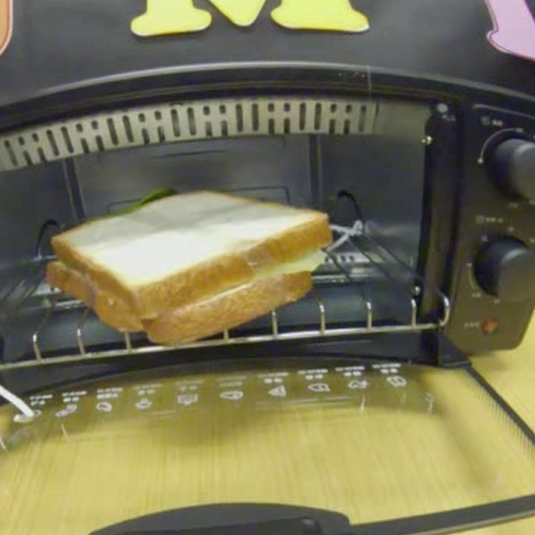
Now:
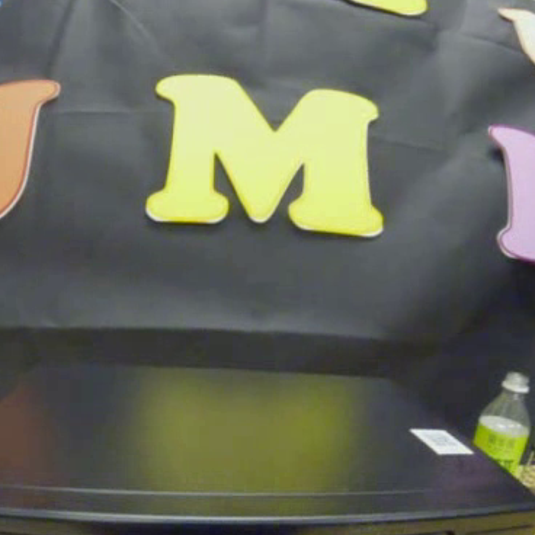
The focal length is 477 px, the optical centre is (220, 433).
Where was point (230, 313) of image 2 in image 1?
hidden
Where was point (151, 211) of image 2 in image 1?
[137, 29]
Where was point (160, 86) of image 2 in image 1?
out of view
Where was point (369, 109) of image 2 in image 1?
out of view
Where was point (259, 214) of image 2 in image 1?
[243, 19]
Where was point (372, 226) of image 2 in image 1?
[358, 23]
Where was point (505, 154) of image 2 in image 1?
out of view
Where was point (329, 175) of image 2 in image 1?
out of view
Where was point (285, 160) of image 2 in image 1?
out of view
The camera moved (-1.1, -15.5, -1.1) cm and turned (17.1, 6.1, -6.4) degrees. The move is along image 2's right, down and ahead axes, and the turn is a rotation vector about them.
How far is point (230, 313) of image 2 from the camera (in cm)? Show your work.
Same point in image 1: hidden, so can't triangulate
Estimated depth ≈ 60.4 cm
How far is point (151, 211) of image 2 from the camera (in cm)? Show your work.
Same point in image 1: (137, 29)
Lens distortion: too large to triangulate
Estimated depth ≈ 55.8 cm
